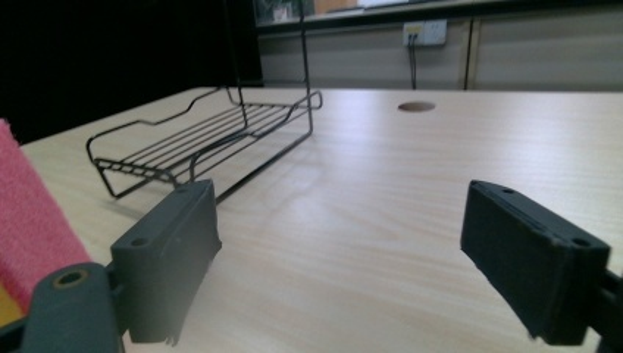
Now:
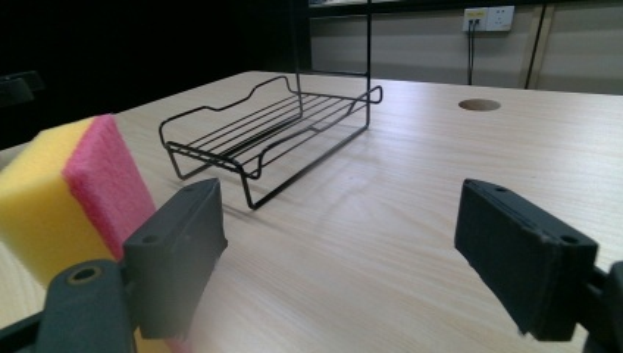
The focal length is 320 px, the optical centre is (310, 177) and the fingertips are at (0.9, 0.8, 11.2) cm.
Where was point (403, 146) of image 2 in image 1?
[345, 148]
